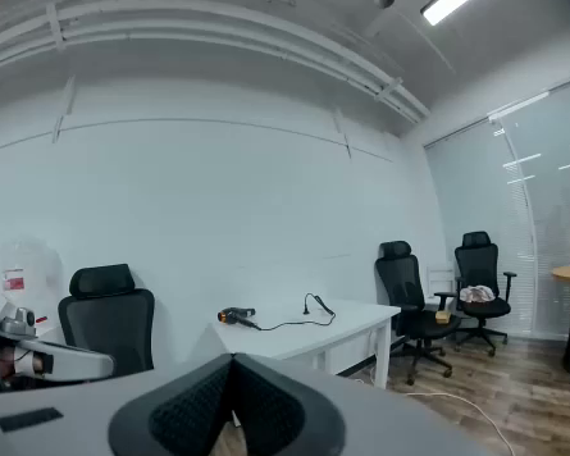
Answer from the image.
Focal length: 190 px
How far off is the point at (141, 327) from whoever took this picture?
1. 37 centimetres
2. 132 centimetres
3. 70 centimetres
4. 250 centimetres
3
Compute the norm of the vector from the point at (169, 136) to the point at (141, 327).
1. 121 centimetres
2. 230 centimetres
1
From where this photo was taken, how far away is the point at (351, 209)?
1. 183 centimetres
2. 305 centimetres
1
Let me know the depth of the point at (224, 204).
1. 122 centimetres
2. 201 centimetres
1
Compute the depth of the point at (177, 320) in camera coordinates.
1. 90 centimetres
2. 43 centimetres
1
